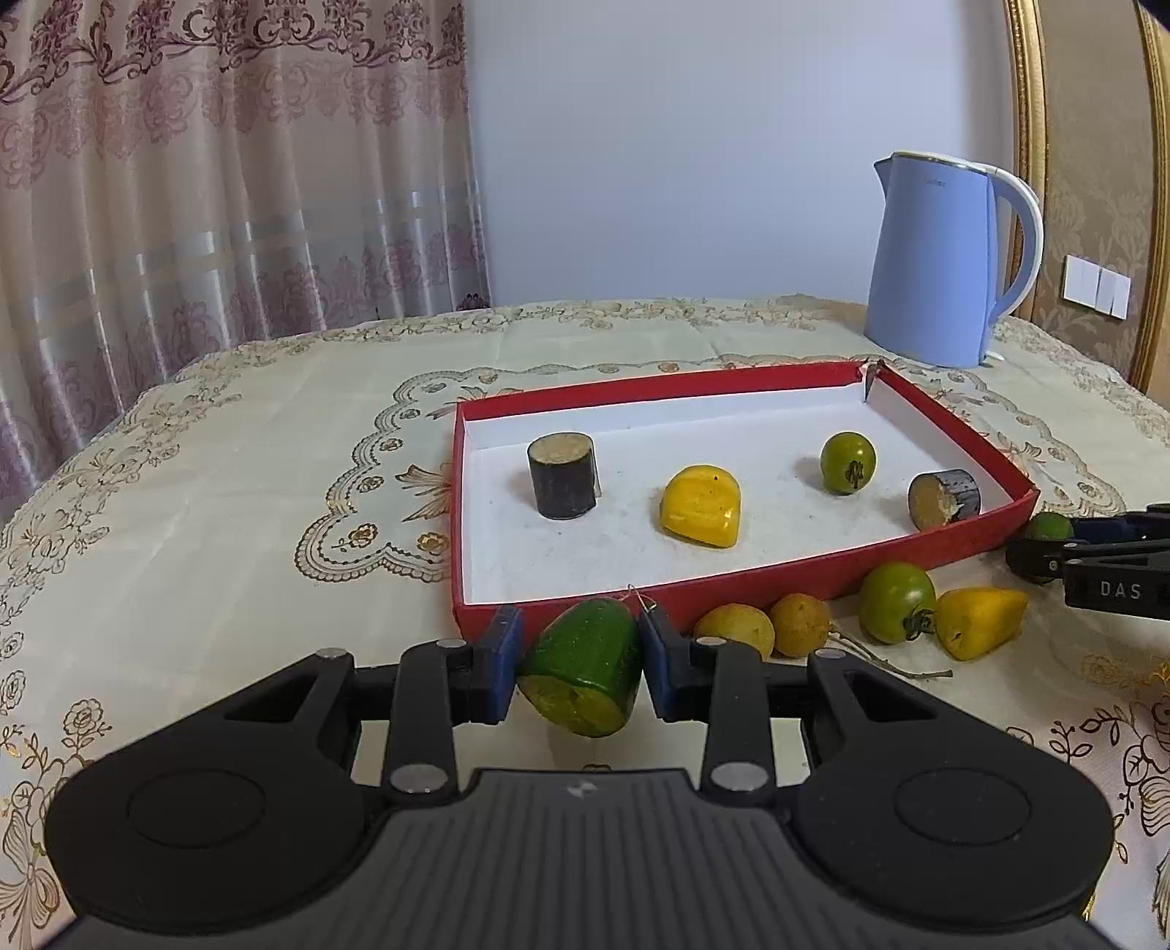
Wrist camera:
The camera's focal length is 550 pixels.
farther from viewpoint the yellow fruit near (733,621) vs the green avocado-looking fruit near (578,674): The yellow fruit
the green avocado-looking fruit near (578,674)_width: 3 centimeters
